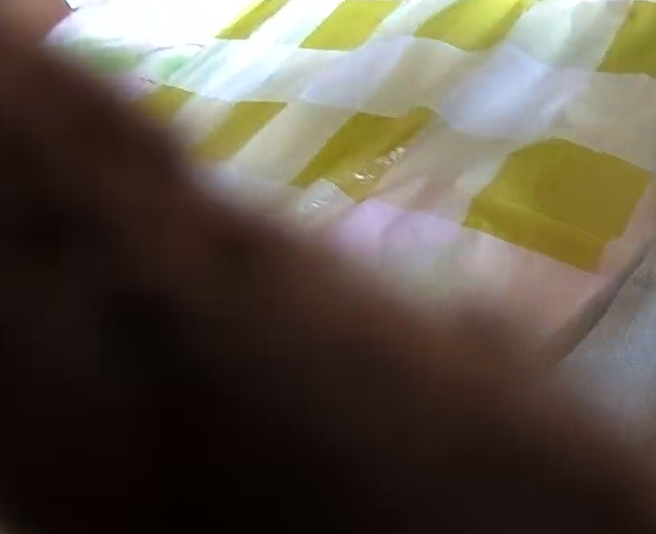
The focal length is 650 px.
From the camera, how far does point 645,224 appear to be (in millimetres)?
208

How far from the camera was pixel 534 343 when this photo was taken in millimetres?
197

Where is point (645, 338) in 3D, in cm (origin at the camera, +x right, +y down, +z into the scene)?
(9.7, 2.2, 18.3)

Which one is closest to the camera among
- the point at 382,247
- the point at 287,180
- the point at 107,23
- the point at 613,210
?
the point at 613,210

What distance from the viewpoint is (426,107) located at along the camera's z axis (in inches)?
12.12

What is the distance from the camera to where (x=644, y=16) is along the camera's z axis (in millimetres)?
283

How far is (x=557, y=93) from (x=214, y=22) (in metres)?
0.361

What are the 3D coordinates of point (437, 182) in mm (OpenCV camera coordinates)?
(45, -35, 269)

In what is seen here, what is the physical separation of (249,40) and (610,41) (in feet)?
0.919

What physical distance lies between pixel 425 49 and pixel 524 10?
0.197 feet

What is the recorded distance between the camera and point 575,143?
250 millimetres

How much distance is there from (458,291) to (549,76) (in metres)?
0.128

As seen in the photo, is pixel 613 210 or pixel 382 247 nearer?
pixel 613 210

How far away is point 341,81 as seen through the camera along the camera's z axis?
0.366 meters

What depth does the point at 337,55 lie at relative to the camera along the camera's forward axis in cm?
39.5

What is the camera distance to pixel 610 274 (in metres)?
0.202

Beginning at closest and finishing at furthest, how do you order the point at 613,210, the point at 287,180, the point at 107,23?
the point at 613,210, the point at 287,180, the point at 107,23

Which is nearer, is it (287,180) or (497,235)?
(497,235)

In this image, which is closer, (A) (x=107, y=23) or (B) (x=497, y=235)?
(B) (x=497, y=235)

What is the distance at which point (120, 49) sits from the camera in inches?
24.74

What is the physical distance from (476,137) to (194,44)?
13.09 inches

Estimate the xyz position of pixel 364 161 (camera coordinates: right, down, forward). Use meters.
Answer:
(0.016, -0.049, 0.301)

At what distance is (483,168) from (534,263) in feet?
0.192
